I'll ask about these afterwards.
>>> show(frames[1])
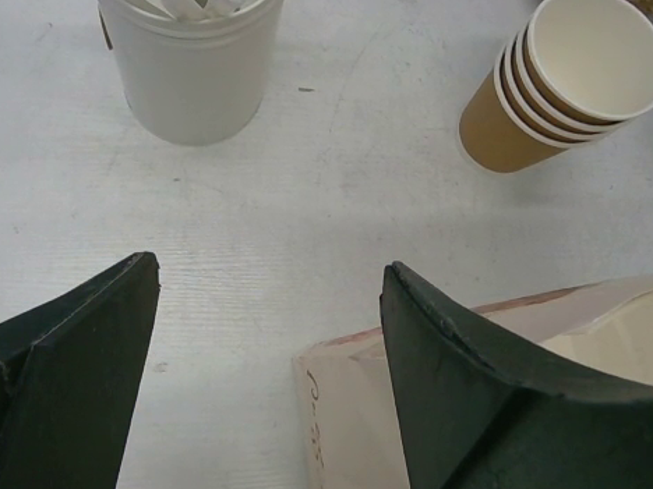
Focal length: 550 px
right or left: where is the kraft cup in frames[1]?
right
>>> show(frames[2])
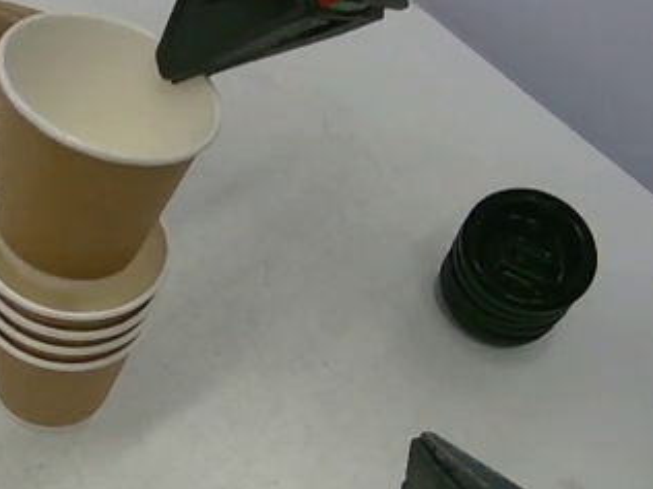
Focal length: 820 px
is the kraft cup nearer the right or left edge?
left
